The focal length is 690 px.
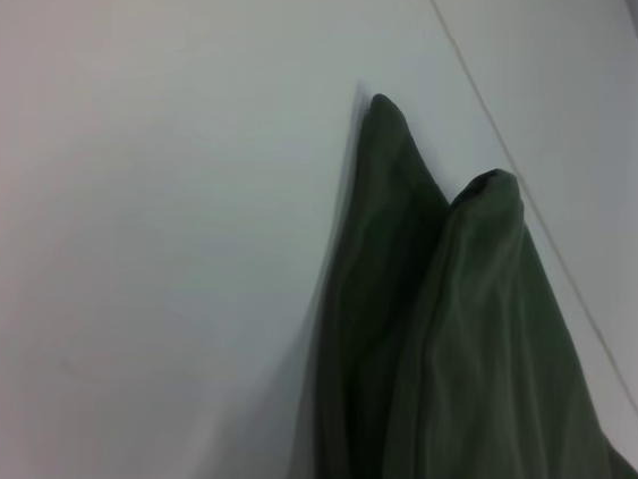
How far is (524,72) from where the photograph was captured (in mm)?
441

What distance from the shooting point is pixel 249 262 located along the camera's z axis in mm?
192

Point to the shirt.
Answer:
(457, 341)

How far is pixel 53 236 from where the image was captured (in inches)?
5.60

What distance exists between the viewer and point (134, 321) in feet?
0.510

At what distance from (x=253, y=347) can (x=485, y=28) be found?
0.277 metres

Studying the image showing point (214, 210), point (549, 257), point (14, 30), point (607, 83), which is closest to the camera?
point (14, 30)

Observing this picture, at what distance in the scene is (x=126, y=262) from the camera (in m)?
0.157

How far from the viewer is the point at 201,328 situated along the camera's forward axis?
0.172m

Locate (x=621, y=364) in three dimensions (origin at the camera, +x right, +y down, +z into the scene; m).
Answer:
(0.213, 0.088, 0.496)

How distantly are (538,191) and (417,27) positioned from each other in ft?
0.491

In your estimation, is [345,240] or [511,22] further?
[511,22]

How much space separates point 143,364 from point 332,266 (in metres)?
0.085

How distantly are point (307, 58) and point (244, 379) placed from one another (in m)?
0.114

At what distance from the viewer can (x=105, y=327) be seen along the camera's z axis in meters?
0.149

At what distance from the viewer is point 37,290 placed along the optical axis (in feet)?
0.450

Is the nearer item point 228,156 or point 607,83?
point 228,156

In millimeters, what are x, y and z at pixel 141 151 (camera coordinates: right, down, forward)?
(-43, -21, 166)
